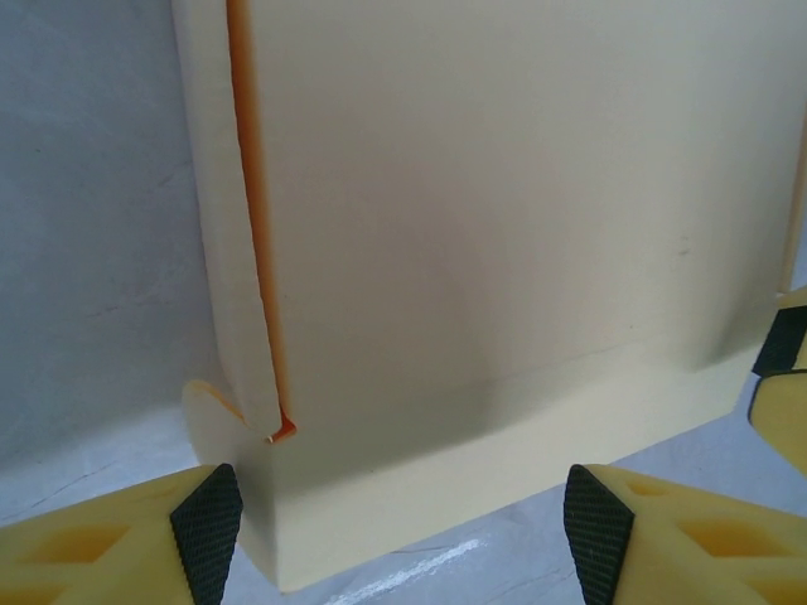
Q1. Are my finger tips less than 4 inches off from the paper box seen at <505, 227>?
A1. Yep.

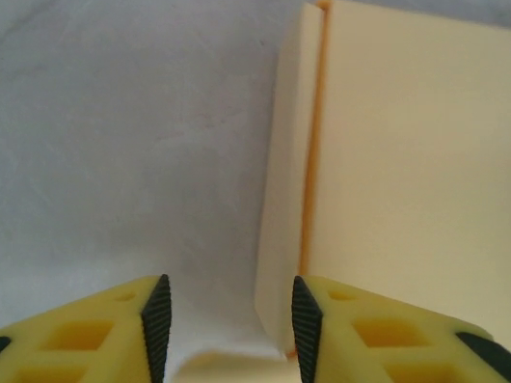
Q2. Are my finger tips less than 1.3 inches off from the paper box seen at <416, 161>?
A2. Nope.

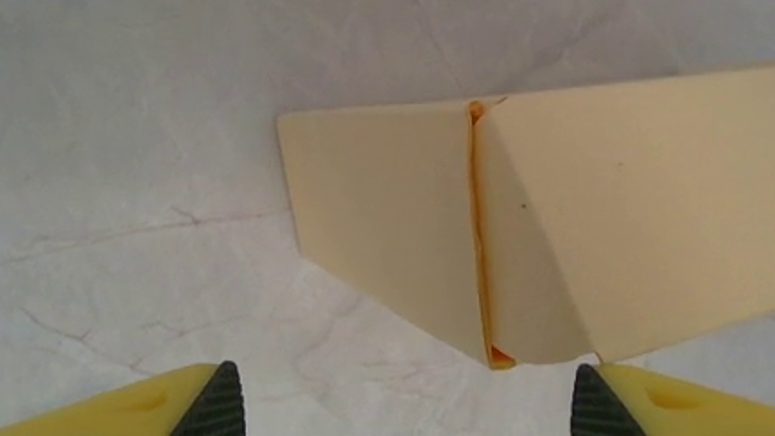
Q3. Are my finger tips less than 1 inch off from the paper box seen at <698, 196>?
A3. Nope.

